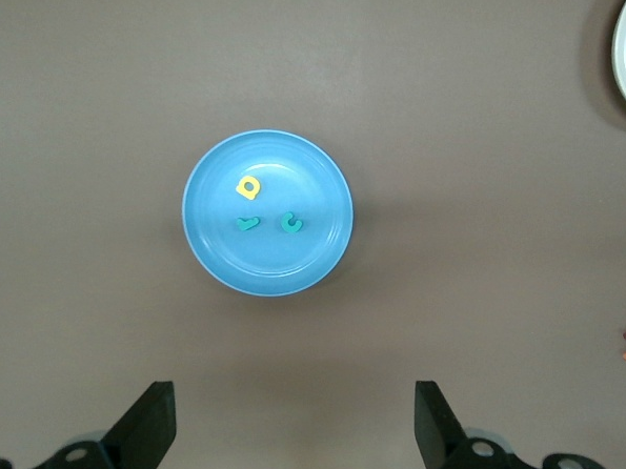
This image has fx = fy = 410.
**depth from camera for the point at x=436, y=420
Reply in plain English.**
Maybe 12.0 cm.

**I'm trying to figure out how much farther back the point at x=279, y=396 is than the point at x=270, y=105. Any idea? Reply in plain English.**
By about 8.7 cm.

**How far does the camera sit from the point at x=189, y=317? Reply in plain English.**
52.8 cm.

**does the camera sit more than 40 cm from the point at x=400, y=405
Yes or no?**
yes

